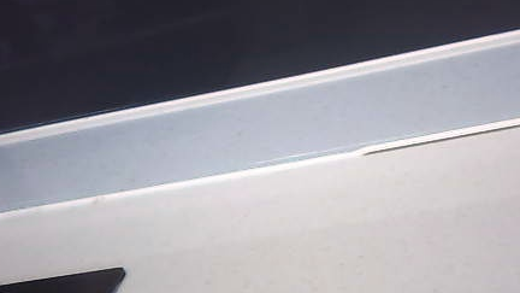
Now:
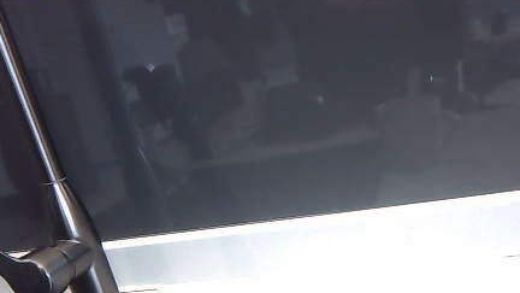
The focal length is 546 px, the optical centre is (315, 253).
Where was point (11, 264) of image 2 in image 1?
out of view
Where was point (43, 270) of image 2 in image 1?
out of view
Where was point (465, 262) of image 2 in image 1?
[318, 163]
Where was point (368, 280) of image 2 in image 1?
[190, 198]
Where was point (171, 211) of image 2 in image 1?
out of view
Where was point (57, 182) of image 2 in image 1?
out of view
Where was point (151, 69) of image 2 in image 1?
out of view
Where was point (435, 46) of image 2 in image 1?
out of view
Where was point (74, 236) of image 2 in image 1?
out of view
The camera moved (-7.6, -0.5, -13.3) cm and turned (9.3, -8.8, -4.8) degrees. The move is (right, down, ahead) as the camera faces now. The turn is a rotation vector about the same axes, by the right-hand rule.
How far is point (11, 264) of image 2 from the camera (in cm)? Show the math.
Same point in image 1: out of view, so can't triangulate
Depth ≈ 47.1 cm
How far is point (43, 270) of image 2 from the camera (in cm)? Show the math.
Same point in image 1: out of view, so can't triangulate
Depth ≈ 47.1 cm
